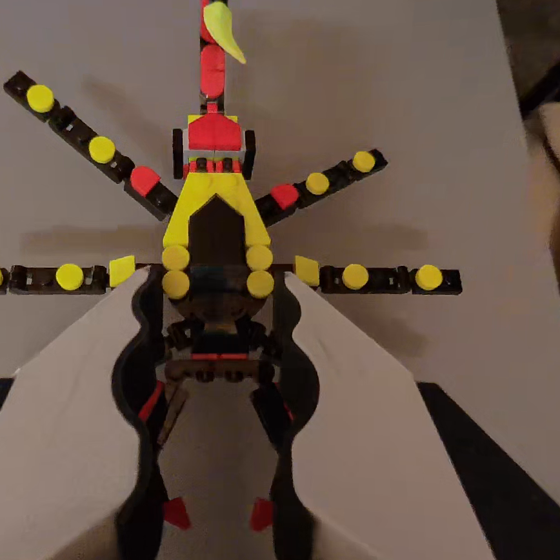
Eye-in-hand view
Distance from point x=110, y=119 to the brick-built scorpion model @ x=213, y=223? 10.3 cm
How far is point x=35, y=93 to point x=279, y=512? 14.7 cm
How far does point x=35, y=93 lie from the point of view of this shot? 16.0 cm
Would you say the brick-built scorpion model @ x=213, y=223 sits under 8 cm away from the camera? no
